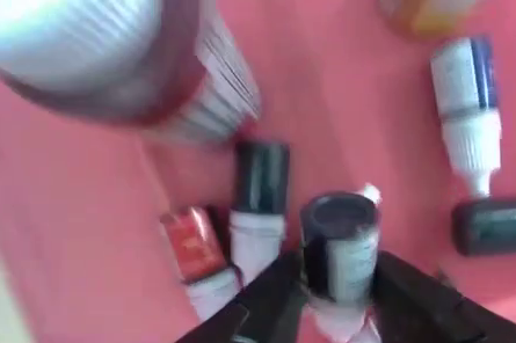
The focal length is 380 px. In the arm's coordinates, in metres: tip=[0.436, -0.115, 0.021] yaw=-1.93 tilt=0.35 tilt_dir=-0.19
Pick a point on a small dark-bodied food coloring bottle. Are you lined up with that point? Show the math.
Small dark-bodied food coloring bottle: at (339, 242)
Going straight down, the gripper lands at: (343, 271)
Offset right in the picture ≈ -0.002 m
Offset up in the picture ≈ 0.011 m
Picture right, in the arm's axes = (cos(yaw), sin(yaw)) = (cos(-1.93), sin(-1.93)) = (-0.352, -0.936)
Picture up, in the arm's axes = (-sin(yaw), cos(yaw)) = (0.936, -0.352)
Move = offset right × picture right + offset up × picture up = -0.002 × (-0.352, -0.936) + 0.011 × (0.936, -0.352) = (0.011, -0.002) m
New position = tip + move = (0.436, -0.115) + (0.011, -0.002) = (0.447, -0.117) m
Distance to move = √(0.011² + (-0.002)²) = 0.011 m
Lined up (within 0.02 m)? 0.011 < 0.02, so yes
